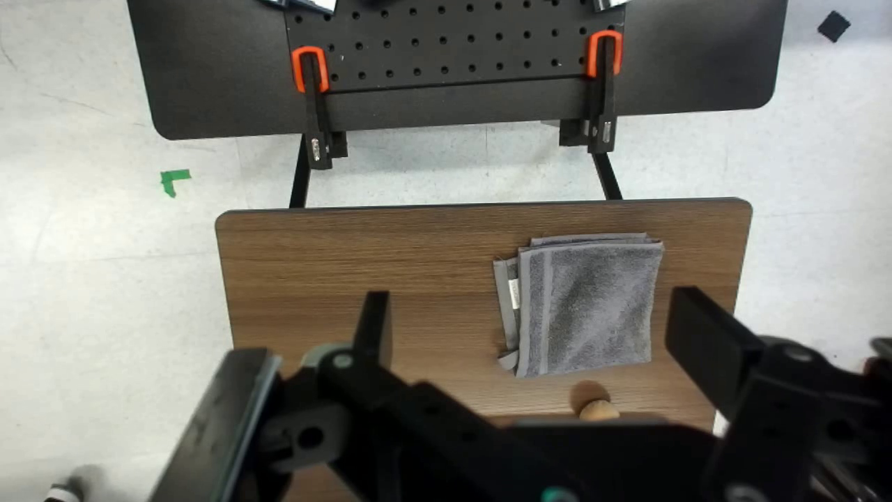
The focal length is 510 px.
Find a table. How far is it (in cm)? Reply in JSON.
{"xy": [439, 300], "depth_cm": 63.1}
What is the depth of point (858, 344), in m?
1.437
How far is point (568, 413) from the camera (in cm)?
68.7
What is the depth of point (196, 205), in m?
1.346
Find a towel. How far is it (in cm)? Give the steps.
Position in the image: (591, 307)
Endpoints: (500, 309), (652, 299)
Size in the image = √((652 − 500)² + (309 − 299)²) = 152 px
True size ≈ 17.5 cm
Depth = focal length × true size / size in the image = 510 × 17.5 / 152 = 58.7 cm
